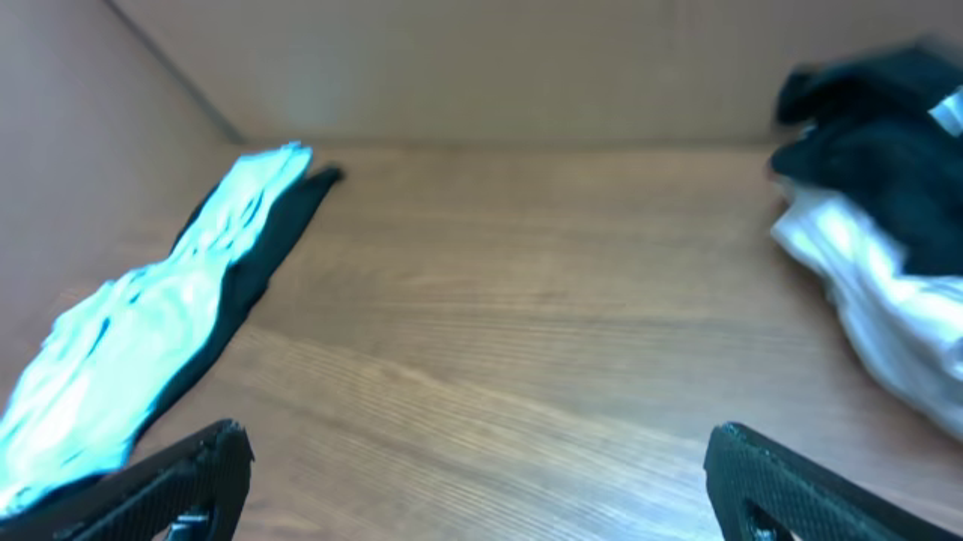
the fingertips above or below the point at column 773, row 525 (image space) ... above
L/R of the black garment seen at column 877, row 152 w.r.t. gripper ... right
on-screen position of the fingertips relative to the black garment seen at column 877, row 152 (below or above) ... below
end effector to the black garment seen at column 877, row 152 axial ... 259 mm
